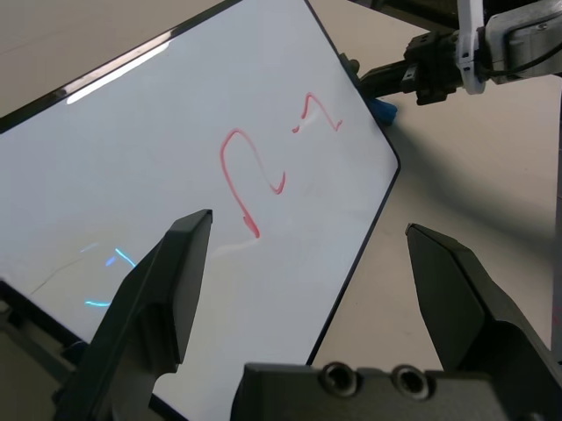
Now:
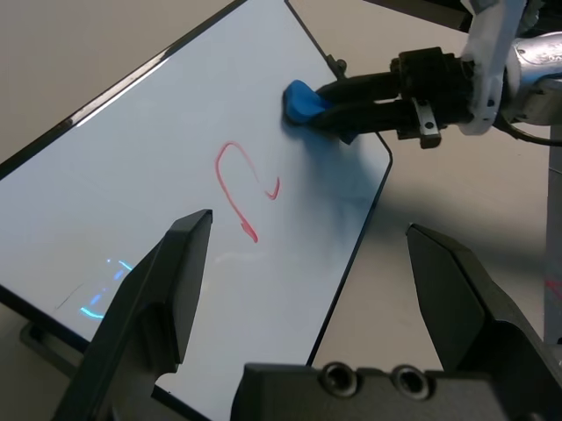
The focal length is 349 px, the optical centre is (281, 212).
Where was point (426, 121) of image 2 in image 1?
moved
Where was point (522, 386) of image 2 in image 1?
on the gripper
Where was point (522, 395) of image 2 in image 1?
on the gripper
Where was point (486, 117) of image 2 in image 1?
moved
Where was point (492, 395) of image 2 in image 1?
on the gripper
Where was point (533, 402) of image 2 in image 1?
on the gripper
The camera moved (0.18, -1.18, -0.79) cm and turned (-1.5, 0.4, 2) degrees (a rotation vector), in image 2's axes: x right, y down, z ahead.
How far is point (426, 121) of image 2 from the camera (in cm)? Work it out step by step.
Match in image 1: it moved, so can't triangulate
Depth ≈ 24.9 cm
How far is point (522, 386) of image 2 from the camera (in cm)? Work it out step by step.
Match in image 1: it moves with the camera, so can't triangulate
Depth ≈ 7.3 cm
